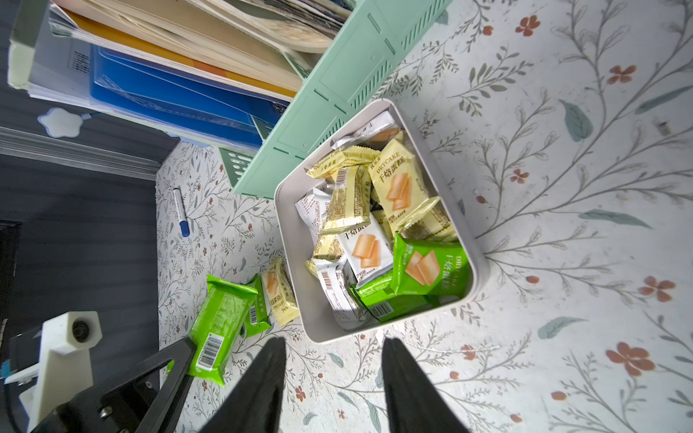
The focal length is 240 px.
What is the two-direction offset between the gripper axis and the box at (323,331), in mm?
left by 15 mm, down by 145 mm

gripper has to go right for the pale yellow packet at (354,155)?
yes

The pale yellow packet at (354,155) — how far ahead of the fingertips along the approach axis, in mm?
185 mm

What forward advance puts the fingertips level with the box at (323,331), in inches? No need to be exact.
5 in

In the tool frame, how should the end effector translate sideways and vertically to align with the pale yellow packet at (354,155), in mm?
right by 17 mm, up by 25 mm

